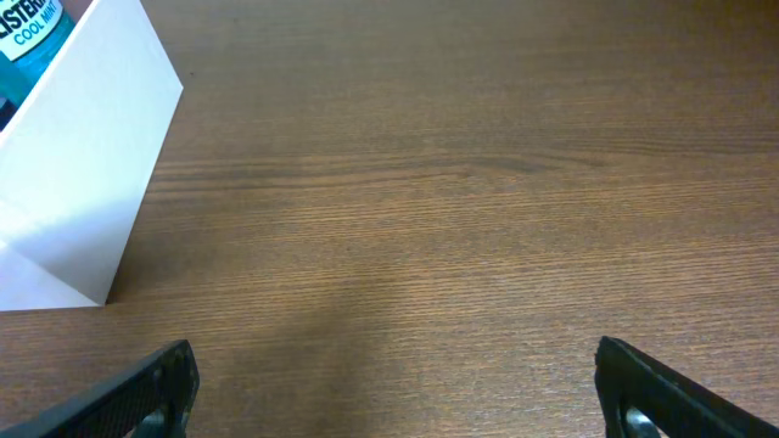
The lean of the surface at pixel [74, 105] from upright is 2°.
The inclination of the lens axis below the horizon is 56°.
